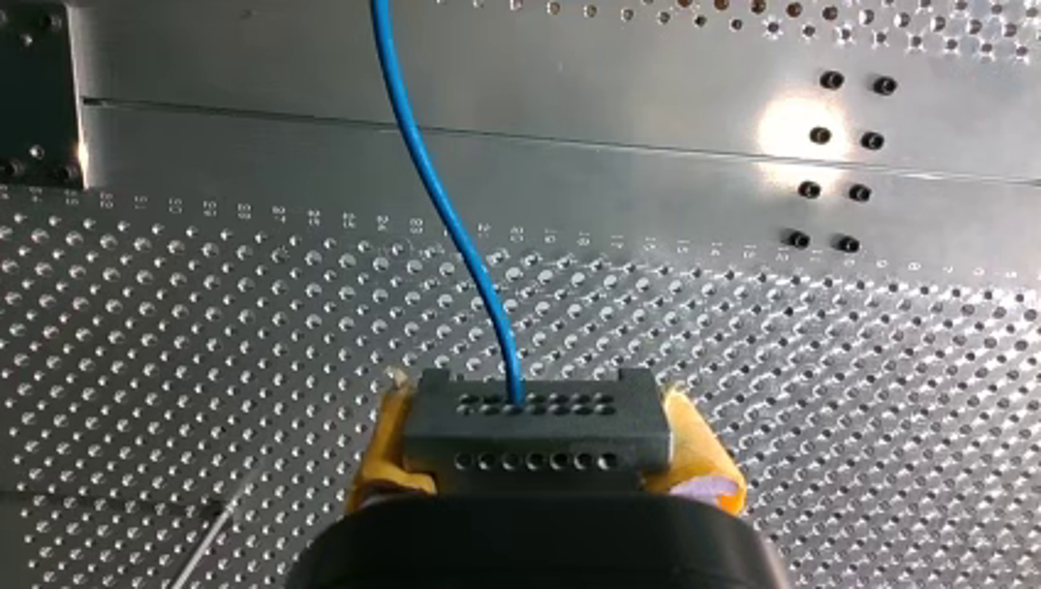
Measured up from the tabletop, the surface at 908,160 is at 0.0 cm.
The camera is 43.2 cm above the tabletop.
